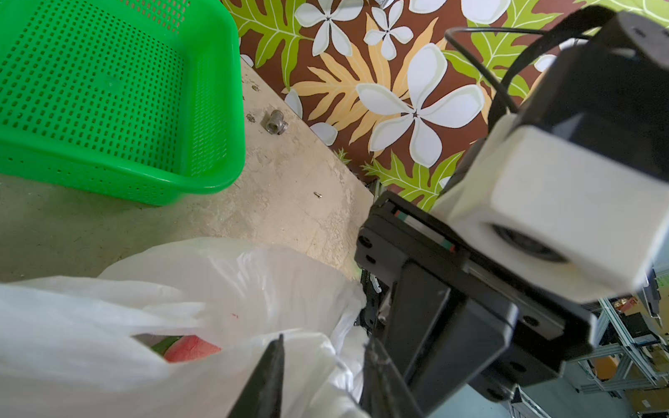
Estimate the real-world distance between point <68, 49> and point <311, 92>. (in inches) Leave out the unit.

17.8

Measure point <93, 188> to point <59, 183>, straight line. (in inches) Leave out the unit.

1.0

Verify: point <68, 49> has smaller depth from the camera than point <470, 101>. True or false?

True

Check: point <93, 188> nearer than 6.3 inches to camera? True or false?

False

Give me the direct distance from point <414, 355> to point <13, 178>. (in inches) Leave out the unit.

14.0

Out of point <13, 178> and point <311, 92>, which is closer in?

point <13, 178>

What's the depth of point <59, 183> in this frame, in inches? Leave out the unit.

10.1

